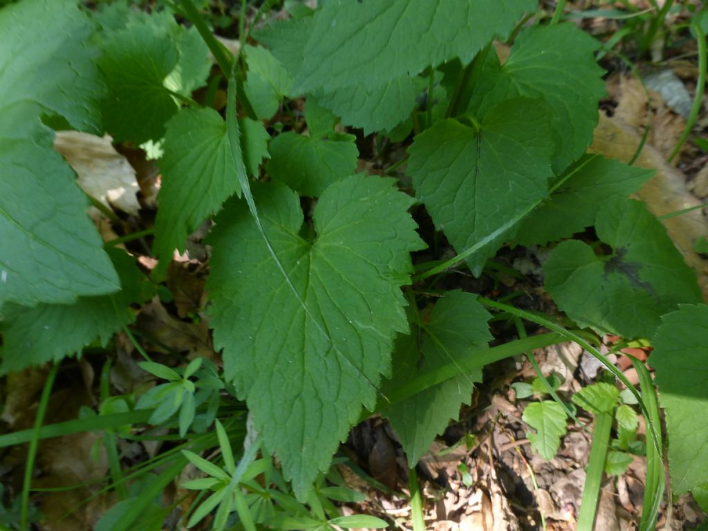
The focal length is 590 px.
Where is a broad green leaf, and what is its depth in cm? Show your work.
Position in the image: (310, 311)
Edge pixels: (295, 492), (334, 183)
Size in pixels = √((334 - 295)² + (492 - 183)²) = 311 px
Real size ≈ 10.0 cm
Distance = focal length · real size / size in pixels = 590 · 10.0 / 311 = 19.0 cm
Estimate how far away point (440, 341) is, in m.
0.21
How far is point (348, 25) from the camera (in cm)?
14.8
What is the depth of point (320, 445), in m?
0.18
